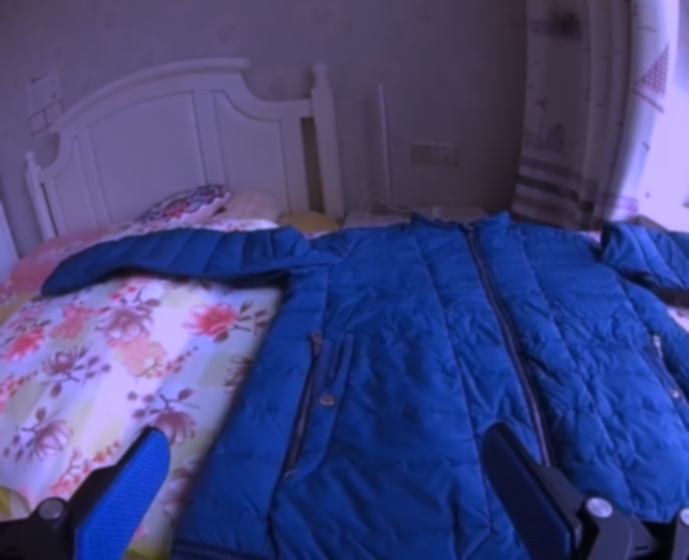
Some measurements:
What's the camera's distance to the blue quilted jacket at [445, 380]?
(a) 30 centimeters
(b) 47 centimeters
(a) 30 centimeters
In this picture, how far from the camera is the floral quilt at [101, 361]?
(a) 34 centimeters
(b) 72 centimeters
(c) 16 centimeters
(a) 34 centimeters
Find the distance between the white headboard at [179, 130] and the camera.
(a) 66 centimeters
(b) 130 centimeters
(b) 130 centimeters
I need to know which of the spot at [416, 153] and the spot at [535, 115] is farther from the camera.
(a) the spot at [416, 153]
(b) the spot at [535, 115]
(a) the spot at [416, 153]
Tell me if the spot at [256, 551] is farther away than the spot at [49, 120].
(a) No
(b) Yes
(a) No
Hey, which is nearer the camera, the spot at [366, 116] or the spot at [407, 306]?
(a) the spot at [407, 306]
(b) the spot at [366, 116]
(a) the spot at [407, 306]
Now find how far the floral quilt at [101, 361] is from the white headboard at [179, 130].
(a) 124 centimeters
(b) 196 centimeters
(a) 124 centimeters
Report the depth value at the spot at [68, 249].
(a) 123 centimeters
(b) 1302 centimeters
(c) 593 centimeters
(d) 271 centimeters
(a) 123 centimeters
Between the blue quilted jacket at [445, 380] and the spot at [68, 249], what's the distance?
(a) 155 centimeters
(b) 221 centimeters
(a) 155 centimeters
